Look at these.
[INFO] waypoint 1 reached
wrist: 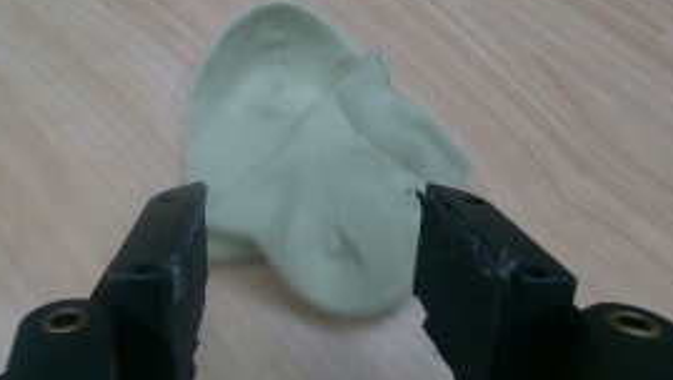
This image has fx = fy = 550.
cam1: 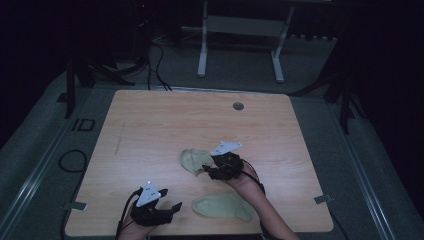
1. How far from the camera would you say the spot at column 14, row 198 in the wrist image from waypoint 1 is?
I'd say 0.178 m.
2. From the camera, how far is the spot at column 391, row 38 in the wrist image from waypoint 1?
The camera is 0.240 m from the spot at column 391, row 38 in the wrist image from waypoint 1.
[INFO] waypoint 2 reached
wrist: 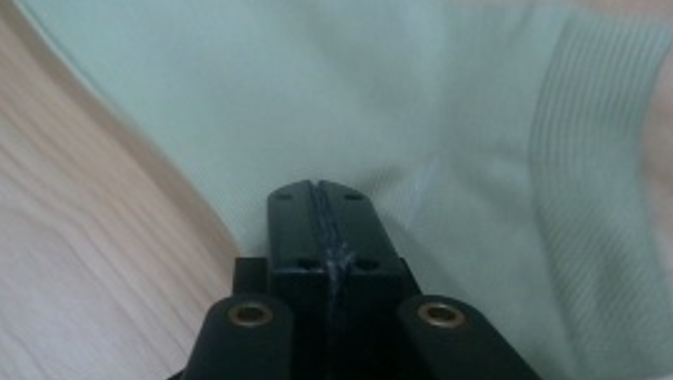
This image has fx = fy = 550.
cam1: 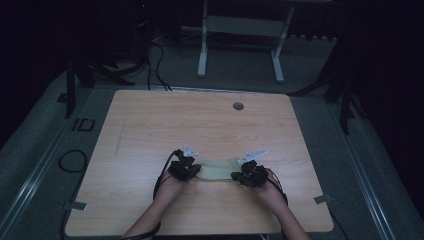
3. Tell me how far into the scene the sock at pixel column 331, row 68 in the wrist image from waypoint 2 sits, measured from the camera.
Estimated at 0.126 m.
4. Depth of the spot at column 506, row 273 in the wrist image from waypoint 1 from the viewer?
The spot at column 506, row 273 in the wrist image from waypoint 1 sits about 0.077 m away.
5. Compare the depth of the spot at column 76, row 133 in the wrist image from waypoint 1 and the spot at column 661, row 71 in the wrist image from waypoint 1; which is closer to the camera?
Pretty sure it's the spot at column 76, row 133 in the wrist image from waypoint 1.
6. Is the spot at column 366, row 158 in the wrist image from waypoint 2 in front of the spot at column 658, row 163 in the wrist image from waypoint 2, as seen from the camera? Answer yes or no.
Yes.
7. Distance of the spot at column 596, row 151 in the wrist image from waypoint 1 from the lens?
Somewhere near 0.224 m.
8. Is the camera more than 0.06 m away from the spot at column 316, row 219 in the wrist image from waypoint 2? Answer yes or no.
Yes.
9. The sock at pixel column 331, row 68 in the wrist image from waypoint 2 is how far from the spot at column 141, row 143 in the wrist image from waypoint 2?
About 0.049 m.
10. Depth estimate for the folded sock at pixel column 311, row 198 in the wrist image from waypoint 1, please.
Somewhere near 0.178 m.
